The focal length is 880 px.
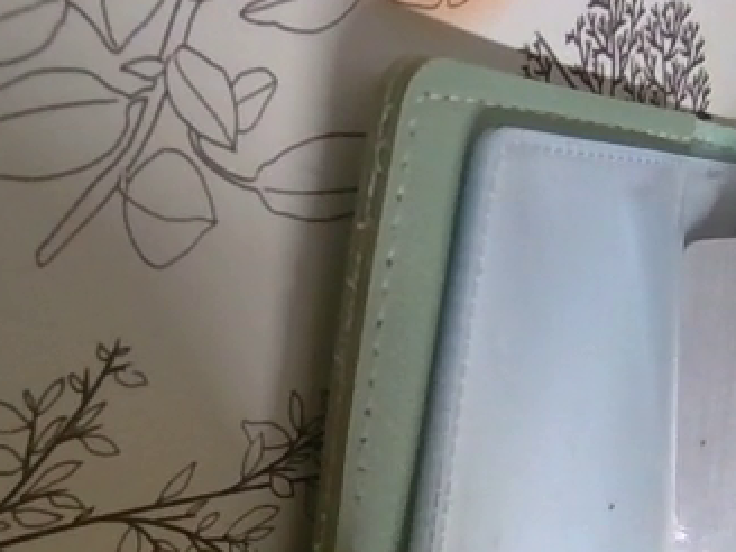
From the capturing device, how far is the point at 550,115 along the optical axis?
0.097 m

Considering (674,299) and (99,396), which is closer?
(99,396)

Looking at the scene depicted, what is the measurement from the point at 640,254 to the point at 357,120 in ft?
0.134

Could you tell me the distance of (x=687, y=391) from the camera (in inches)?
4.51

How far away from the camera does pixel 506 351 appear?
0.095 m

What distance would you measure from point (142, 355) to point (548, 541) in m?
0.056

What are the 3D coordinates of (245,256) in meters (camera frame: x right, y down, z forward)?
(-0.011, -0.002, 0.080)

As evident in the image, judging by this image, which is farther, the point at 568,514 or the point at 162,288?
the point at 568,514

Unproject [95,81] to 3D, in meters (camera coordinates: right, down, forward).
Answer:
(-0.021, -0.015, 0.068)

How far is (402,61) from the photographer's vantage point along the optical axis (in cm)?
8.8

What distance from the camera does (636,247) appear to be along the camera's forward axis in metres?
0.105

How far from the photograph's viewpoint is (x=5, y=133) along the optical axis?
0.209 ft

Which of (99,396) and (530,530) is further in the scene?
(530,530)

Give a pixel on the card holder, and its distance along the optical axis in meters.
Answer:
[380, 351], 0.087 meters

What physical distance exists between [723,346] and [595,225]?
0.029 meters

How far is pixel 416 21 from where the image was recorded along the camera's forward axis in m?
0.088

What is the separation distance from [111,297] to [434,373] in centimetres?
3.5

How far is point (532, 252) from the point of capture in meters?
0.095
